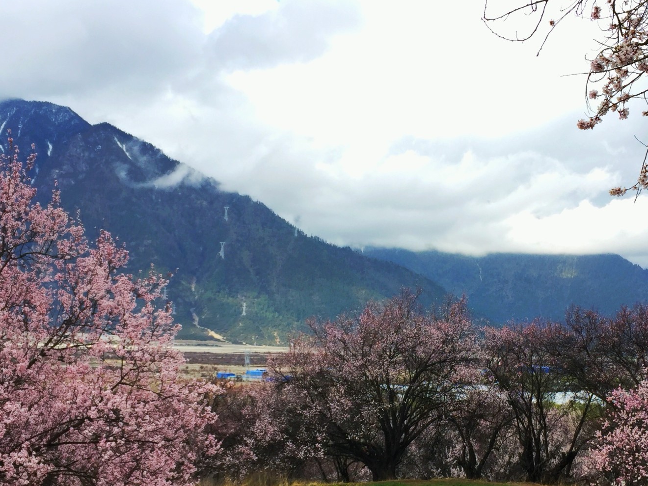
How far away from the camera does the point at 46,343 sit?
408 inches

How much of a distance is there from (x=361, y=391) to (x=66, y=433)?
27.9 m

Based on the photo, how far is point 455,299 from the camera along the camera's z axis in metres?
40.8

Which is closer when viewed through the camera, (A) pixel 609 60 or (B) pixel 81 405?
(A) pixel 609 60

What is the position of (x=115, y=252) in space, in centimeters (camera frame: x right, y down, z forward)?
(-401, 18, 1208)

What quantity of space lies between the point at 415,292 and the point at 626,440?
20787 mm

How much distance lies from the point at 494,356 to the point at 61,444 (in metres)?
33.9

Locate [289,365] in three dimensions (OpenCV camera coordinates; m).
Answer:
(-2.26, 7.89, 41.15)

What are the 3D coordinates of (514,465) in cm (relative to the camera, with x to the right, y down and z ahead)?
(1301, 1516, 4447)

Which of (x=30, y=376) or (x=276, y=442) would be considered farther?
(x=276, y=442)

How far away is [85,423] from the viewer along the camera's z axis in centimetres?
927

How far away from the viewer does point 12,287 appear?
11176 mm

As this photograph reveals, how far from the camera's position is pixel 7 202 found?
36.5 feet

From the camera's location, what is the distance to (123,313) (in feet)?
36.8

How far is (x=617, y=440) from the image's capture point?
20.6 m

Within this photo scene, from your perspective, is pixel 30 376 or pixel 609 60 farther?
pixel 30 376

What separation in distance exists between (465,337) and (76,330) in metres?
28.4

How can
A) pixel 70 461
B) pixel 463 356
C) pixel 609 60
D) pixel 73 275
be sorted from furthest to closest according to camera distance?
pixel 463 356, pixel 73 275, pixel 70 461, pixel 609 60

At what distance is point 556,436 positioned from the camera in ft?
155

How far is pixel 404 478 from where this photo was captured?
1535 inches

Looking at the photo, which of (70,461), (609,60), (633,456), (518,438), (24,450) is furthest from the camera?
(518,438)

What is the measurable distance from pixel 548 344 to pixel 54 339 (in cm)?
3622

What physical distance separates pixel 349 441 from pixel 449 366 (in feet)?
24.0
